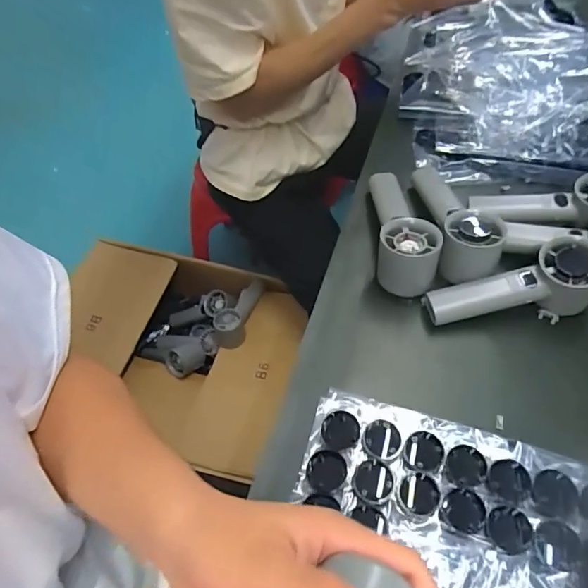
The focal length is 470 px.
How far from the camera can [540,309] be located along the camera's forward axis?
448mm

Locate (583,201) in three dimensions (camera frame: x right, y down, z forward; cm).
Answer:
(29.6, -9.5, 47.4)

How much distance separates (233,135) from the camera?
2.632 feet

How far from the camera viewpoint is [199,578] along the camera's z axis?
228 millimetres

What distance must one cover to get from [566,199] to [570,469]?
0.269 meters

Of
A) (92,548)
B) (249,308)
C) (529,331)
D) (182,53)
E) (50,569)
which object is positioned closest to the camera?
(50,569)

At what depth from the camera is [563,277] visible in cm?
41.5

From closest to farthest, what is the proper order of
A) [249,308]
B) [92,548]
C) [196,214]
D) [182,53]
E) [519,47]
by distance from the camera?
1. [92,548]
2. [182,53]
3. [519,47]
4. [249,308]
5. [196,214]

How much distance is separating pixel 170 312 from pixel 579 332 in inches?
32.65

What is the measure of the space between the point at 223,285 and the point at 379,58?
64.3 centimetres

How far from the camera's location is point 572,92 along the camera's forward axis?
22.35 inches

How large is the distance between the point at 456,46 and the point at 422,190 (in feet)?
1.040

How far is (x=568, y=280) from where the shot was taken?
1.356 ft

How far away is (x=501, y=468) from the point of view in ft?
1.143

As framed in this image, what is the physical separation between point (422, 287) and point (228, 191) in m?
0.472

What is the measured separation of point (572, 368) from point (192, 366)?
677mm

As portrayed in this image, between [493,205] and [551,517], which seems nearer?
[551,517]

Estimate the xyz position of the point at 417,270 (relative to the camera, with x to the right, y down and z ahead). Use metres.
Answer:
(0.112, -0.022, 0.428)

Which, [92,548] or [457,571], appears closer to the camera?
[457,571]

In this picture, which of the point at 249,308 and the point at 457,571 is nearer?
the point at 457,571

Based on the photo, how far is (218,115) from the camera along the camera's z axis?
0.777 m

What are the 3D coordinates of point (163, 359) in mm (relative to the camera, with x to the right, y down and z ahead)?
(-254, 127, 937)

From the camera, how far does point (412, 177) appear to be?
0.546 m
